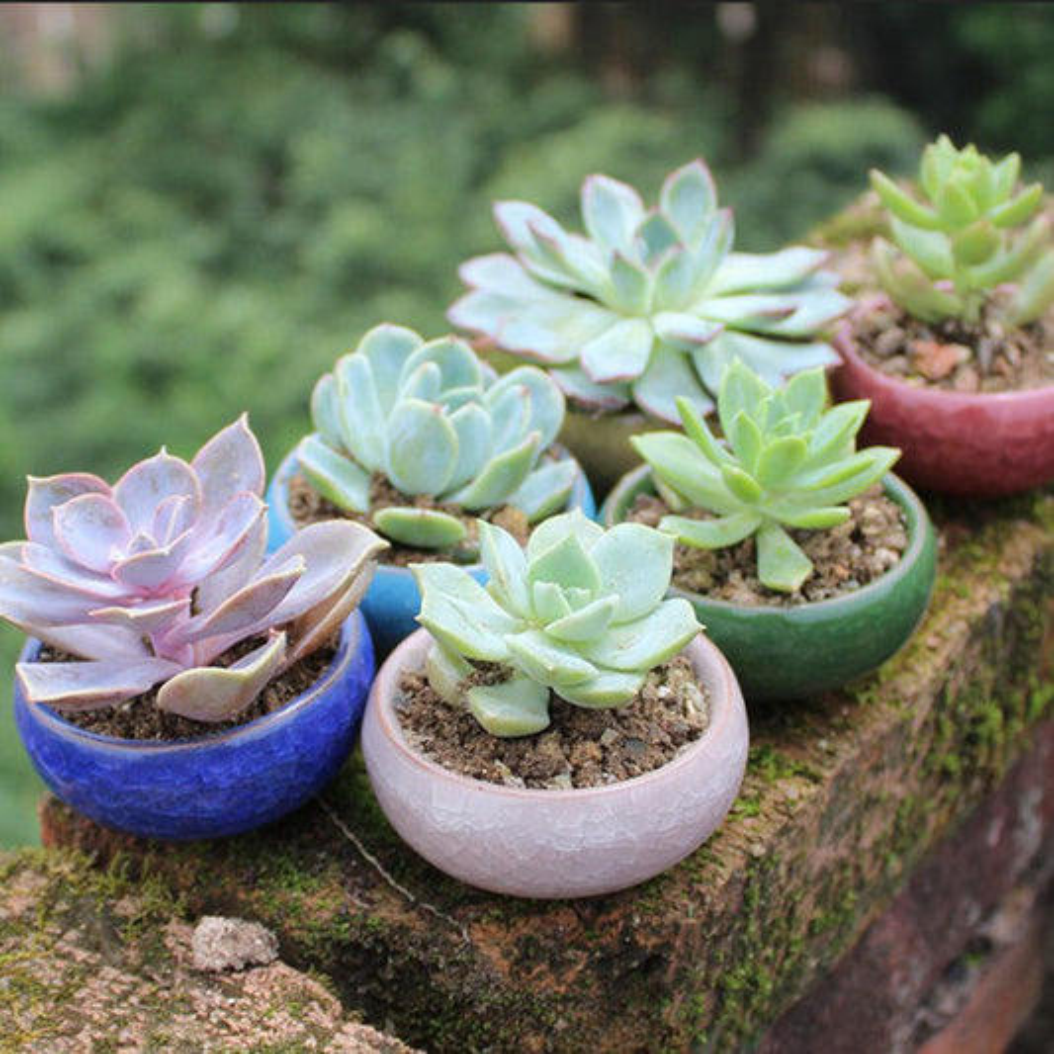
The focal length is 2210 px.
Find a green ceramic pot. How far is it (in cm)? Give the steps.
Position in the image: (819, 623)
Edge pixels: (602, 521), (922, 615)
Size in the image = √((922 - 602)² + (615 - 521)²) = 334 px
Real size ≈ 7.9 cm
Depth = focal length · real size / size in the image = 2210 · 7.9 / 334 = 52.3 cm
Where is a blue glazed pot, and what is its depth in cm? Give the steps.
Position in the image: (208, 762)
Edge pixels: (50, 786), (358, 726)
Size in the image = √((358 - 50)² + (786 - 726)²) = 314 px
Real size ≈ 6.9 cm
Depth = focal length · real size / size in the image = 2210 · 6.9 / 314 = 48.6 cm
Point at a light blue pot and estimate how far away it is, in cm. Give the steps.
Position in the image: (390, 580)
Edge pixels: (267, 544), (596, 517)
Size in the image = √((596 - 267)² + (544 - 517)²) = 330 px
Real size ≈ 7.9 cm
Depth = focal length · real size / size in the image = 2210 · 7.9 / 330 = 52.9 cm
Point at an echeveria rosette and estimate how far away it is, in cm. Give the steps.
Position in the image: (647, 295)
Edge pixels: (461, 275), (841, 311)
Size in the image = √((841 - 461)² + (311 - 275)²) = 382 px
Real size ≈ 10.1 cm
Depth = focal length · real size / size in the image = 2210 · 10.1 / 382 = 58.4 cm
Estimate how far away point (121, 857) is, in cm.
51.9
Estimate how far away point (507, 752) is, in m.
0.480
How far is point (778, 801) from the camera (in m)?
0.525
